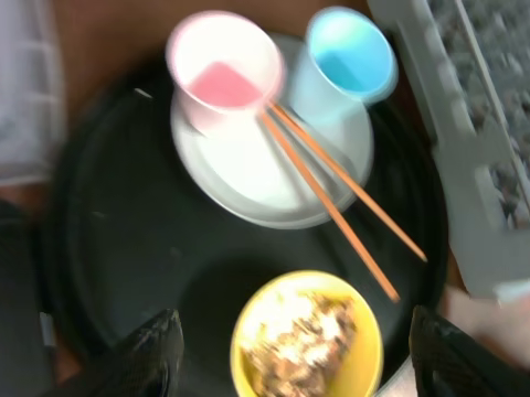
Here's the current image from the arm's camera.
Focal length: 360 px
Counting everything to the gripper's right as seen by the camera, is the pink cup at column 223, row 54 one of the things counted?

no

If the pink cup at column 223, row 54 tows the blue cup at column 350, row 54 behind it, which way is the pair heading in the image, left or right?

left

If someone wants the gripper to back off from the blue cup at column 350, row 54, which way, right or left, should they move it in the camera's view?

left

